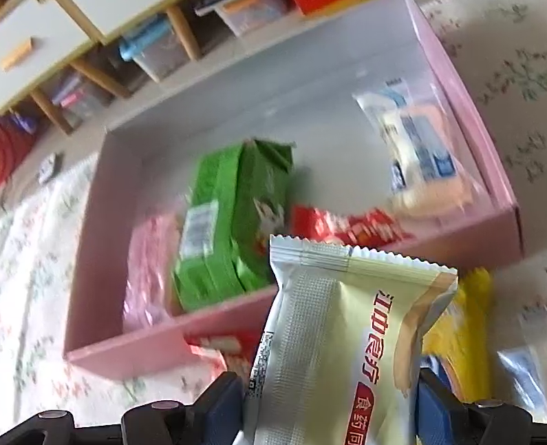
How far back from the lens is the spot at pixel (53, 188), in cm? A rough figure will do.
48 centimetres
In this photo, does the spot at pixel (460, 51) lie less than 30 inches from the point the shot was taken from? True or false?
True
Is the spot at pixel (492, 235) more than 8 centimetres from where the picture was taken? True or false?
True
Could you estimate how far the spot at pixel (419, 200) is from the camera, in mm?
237 millimetres
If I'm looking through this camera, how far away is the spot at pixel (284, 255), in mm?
145 millimetres
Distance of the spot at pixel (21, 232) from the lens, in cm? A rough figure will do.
48 centimetres
